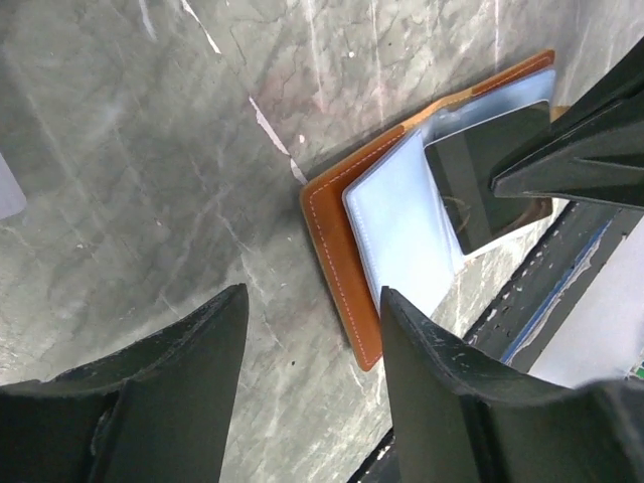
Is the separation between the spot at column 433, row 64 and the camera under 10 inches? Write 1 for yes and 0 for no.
1
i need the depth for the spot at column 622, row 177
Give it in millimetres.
197 millimetres
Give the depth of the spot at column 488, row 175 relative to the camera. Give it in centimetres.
20.8 centimetres
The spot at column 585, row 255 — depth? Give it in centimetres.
36.5 centimetres
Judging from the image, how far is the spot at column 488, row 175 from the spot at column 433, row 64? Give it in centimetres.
5.9 centimetres
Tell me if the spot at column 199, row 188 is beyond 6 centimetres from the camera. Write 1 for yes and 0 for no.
1
